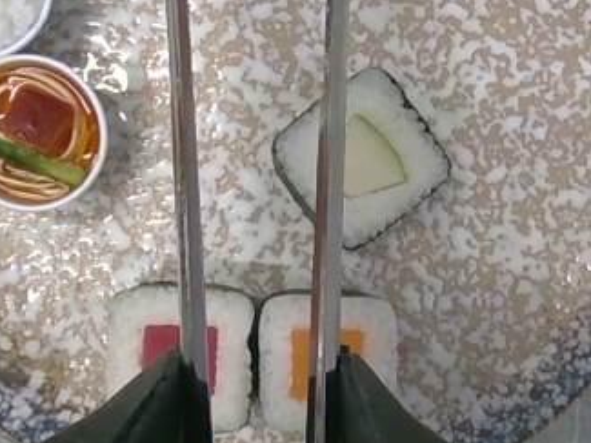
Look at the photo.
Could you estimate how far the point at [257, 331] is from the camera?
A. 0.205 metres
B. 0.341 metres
A. 0.205 metres
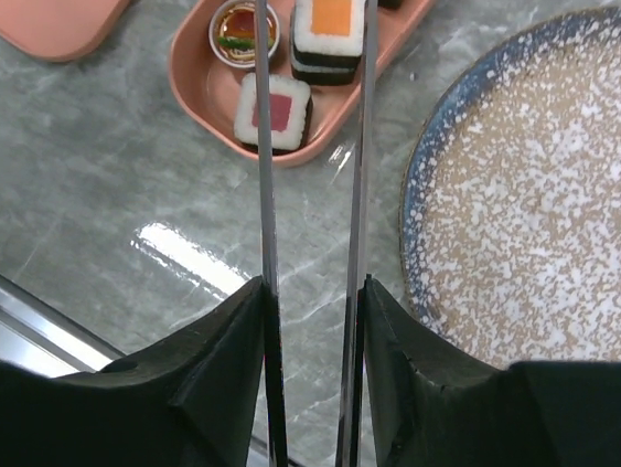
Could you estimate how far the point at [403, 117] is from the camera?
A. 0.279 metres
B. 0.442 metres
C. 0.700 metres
A. 0.279 metres
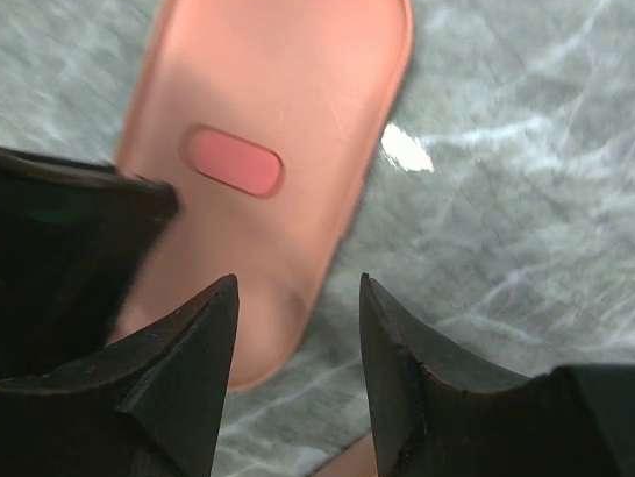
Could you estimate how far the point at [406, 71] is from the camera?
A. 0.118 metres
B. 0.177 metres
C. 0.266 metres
B. 0.177 metres
